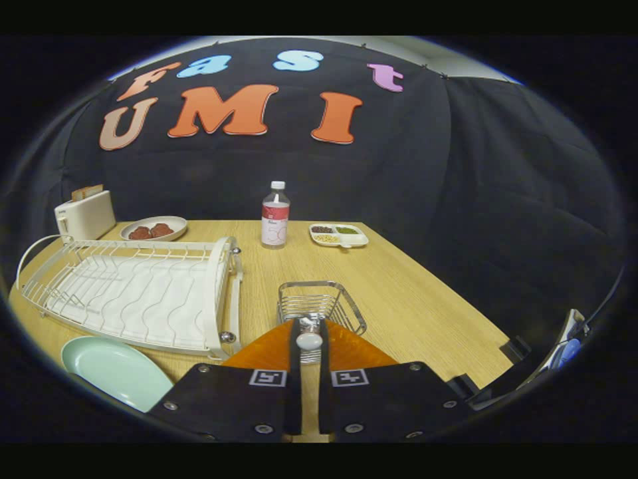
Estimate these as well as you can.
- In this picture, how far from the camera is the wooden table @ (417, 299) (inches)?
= 14.5
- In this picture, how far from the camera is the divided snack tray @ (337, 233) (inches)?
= 24.1
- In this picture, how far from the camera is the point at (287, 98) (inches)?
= 22.6
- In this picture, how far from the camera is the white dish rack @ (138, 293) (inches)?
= 10.4
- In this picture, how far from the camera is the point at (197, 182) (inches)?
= 25.0
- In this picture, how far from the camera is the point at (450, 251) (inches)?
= 32.5
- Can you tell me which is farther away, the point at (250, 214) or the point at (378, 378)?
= point at (250, 214)
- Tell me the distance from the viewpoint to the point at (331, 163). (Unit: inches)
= 29.0
